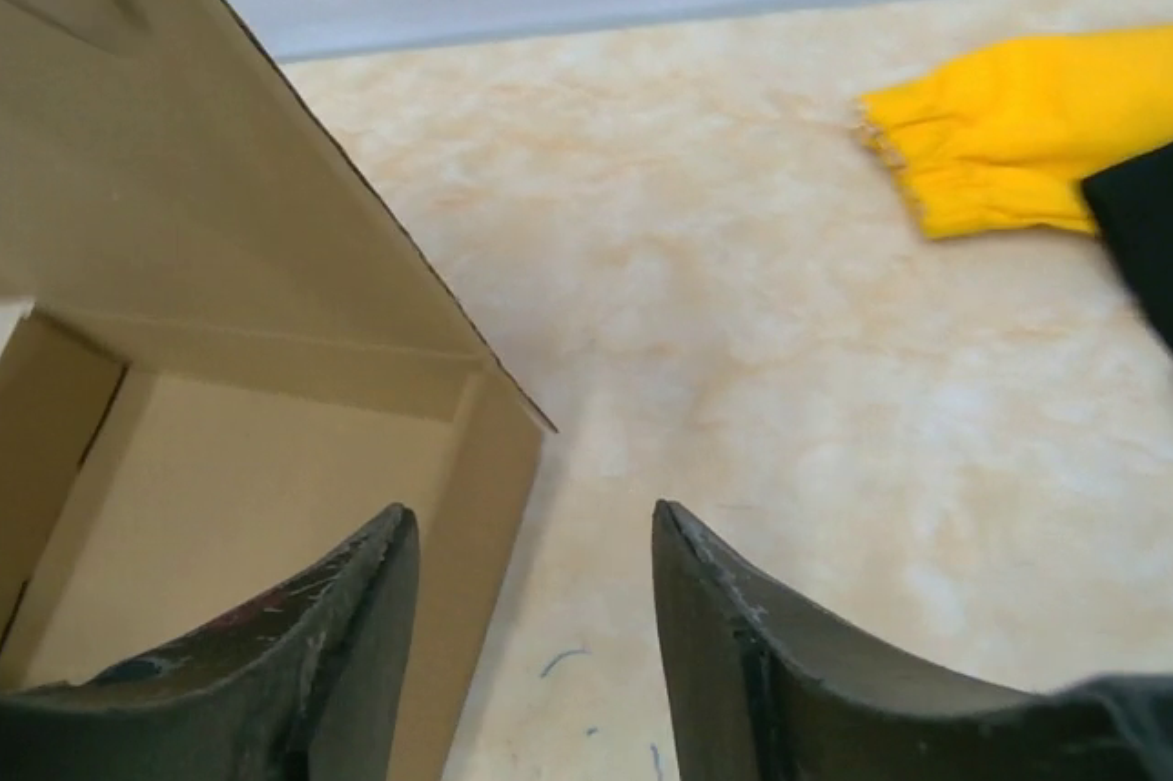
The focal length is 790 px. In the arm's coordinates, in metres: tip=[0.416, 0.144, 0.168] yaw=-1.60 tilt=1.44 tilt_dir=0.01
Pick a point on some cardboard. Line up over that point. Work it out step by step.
Cardboard: at (172, 457)
Spot straight below the gripper: (689, 694)
Error right in the picture ≈ -0.253 m
Error up in the picture ≈ 0.135 m
Picture right, in the arm's axes = (cos(yaw), sin(yaw)) = (cos(-1.60), sin(-1.60)) = (-0.029, -1.000)
Picture up, in the arm's axes = (-sin(yaw), cos(yaw)) = (1.000, -0.029)
Move = error right * picture right + error up * picture up = -0.253 * (-0.029, -1.000) + 0.135 * (1.000, -0.029) = (0.142, 0.249) m
New position = tip + move = (0.416, 0.144) + (0.142, 0.249) = (0.558, 0.393) m
Length of the move = sqrt(0.142^2 + 0.249^2) = 0.287 m
Lined up before moving (within 0.02 m)? 0.287 >= 0.02, so no
